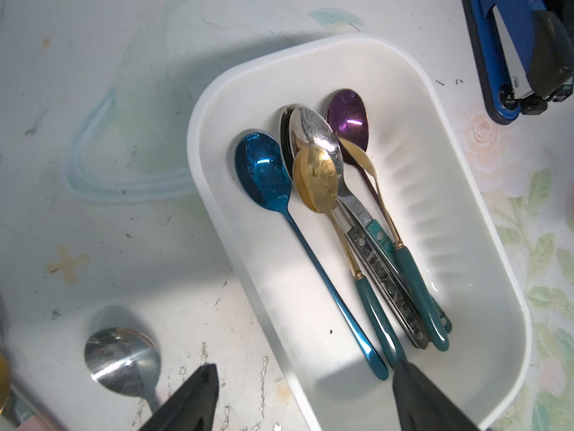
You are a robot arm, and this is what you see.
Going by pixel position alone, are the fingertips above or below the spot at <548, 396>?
above
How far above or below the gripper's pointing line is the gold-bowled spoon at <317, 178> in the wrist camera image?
3.8cm up
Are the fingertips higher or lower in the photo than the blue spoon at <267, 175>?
lower
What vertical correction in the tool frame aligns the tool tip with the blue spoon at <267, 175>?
4.0cm up
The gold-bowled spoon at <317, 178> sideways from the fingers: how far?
0.7cm to the right
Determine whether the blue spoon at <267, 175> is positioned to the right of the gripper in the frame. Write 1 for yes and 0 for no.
0
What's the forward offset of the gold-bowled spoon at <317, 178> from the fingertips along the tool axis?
10.5cm
